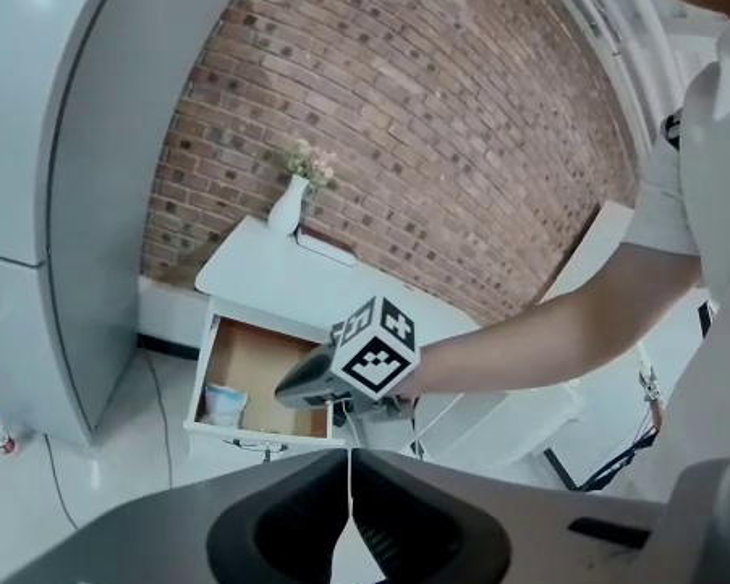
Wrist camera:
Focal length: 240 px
When the spot at pixel (458, 279) and the spot at pixel (146, 350) are compared by distance to the camera, the closer is the spot at pixel (146, 350).
The distance from the camera to the spot at pixel (496, 270) is 1435 mm.
Between the spot at pixel (327, 172) and the spot at pixel (196, 379), the greater distance from the camera belongs to the spot at pixel (327, 172).
Looking at the spot at pixel (217, 219) and the spot at pixel (387, 211), the camera sits closer to the spot at pixel (217, 219).
The Euclidean distance from the spot at pixel (387, 211) to the spot at pixel (327, 172) measures 334 mm.
